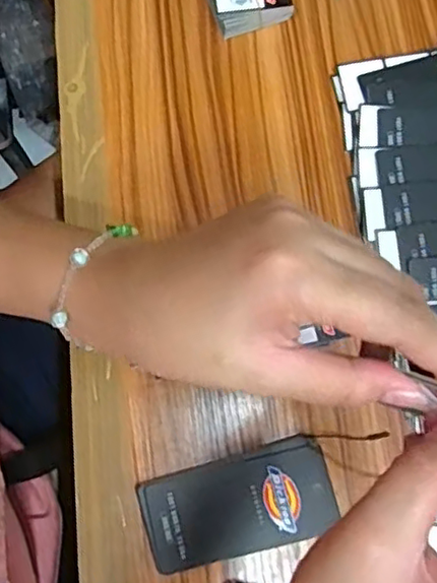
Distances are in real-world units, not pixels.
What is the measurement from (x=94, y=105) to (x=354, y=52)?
7.62 inches

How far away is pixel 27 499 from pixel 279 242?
37.0 centimetres

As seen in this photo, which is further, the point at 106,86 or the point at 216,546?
the point at 106,86

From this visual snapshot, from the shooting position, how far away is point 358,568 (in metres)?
0.205

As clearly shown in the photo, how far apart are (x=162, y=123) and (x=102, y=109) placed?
4.4cm

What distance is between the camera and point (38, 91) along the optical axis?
683 mm

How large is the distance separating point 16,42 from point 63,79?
9.78 inches

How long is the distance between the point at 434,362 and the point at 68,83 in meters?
0.333

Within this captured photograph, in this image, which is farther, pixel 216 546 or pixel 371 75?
pixel 371 75

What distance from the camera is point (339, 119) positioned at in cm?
44.9

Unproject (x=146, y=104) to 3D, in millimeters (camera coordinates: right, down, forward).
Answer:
(-52, -135, 436)

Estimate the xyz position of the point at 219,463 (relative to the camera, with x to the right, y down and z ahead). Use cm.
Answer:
(-0.2, 10.3, 40.1)

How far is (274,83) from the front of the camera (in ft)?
1.474

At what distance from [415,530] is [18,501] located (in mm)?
359

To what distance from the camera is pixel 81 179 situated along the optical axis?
42.3cm

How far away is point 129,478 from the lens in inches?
15.66

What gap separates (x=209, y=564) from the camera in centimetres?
38.8

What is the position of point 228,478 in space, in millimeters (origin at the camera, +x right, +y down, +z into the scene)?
(4, 111, 399)

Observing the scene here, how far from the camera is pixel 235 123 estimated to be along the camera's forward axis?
441 mm

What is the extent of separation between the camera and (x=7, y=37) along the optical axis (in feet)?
2.052
